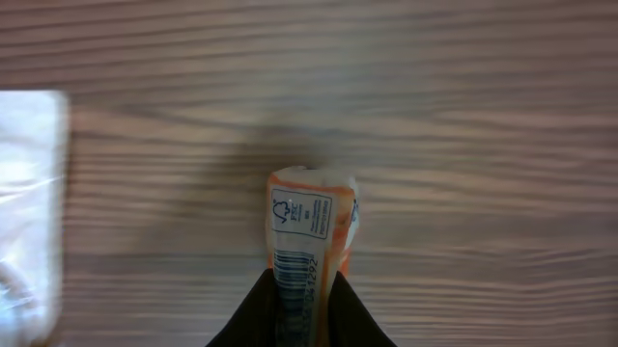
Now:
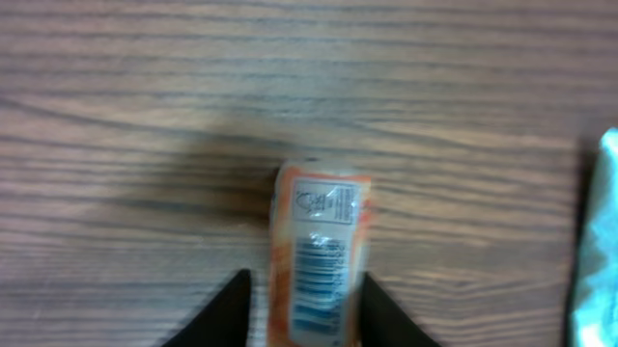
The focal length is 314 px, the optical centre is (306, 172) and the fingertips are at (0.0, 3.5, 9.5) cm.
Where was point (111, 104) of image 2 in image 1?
[187, 108]
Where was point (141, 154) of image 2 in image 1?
[210, 147]
